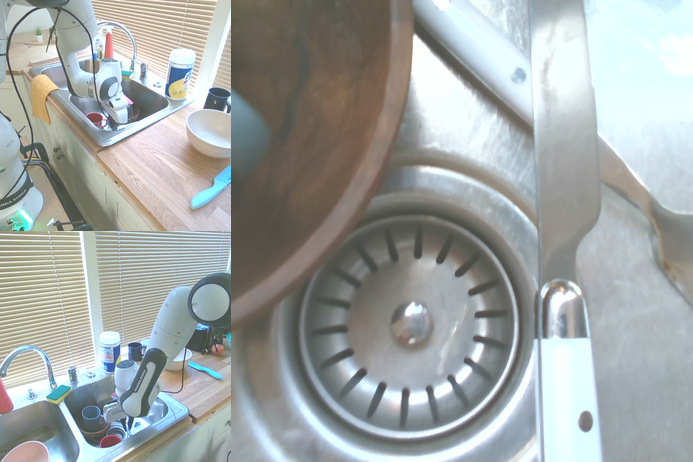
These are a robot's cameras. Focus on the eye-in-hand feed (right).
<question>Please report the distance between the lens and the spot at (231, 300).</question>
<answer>The spot at (231, 300) appears at a camera distance of 14.1 centimeters.</answer>
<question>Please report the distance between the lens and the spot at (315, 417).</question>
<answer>The spot at (315, 417) appears at a camera distance of 20.0 centimeters.</answer>
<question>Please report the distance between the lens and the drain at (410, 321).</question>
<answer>The drain at (410, 321) appears at a camera distance of 21.6 centimeters.</answer>
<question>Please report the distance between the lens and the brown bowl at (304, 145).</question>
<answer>The brown bowl at (304, 145) appears at a camera distance of 19.4 centimeters.</answer>
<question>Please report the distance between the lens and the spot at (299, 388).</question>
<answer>The spot at (299, 388) appears at a camera distance of 20.1 centimeters.</answer>
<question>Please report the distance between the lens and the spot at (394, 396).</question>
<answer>The spot at (394, 396) appears at a camera distance of 21.3 centimeters.</answer>
